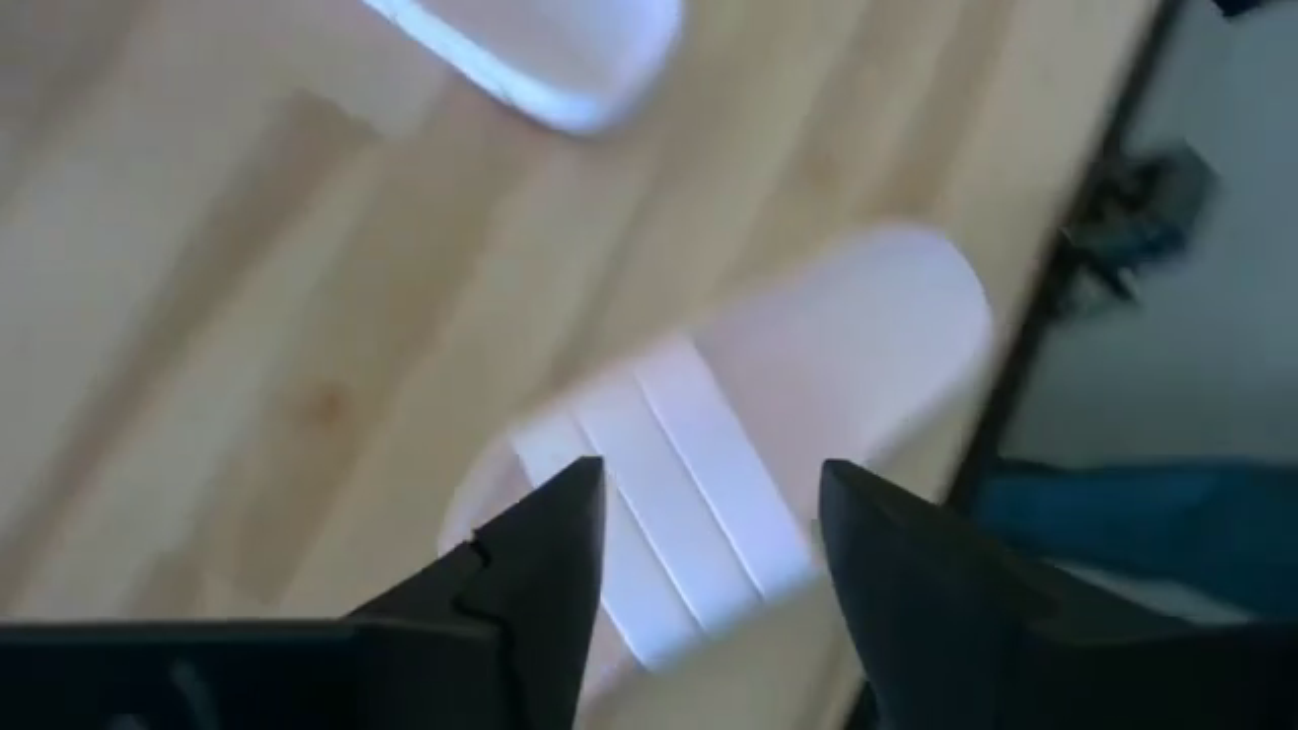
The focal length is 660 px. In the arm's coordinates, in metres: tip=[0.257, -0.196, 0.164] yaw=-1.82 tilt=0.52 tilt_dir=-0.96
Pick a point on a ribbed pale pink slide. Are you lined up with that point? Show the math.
Ribbed pale pink slide: pixel (804, 378)
Spot straight below the gripper: (558, 440)
Gap right in the image ≈ 0.104 m
Gap up in the image ≈ 0.023 m
Image right, in the arm's axes = (cos(yaw), sin(yaw)) = (cos(-1.82), sin(-1.82)) = (-0.247, -0.969)
Image up, in the arm's axes = (-sin(yaw), cos(yaw)) = (0.969, -0.247)
Move = gap right × image right + gap up × image up = 0.104 × (-0.247, -0.969) + 0.023 × (0.969, -0.247) = (-0.003, -0.106) m
New position = tip + move = (0.257, -0.196) + (-0.003, -0.106) = (0.254, -0.302) m
Distance to move = √((-0.003)² + (-0.106)²) = 0.106 m
Lined up (within 0.02 m)? 0.106 ≥ 0.02, so no
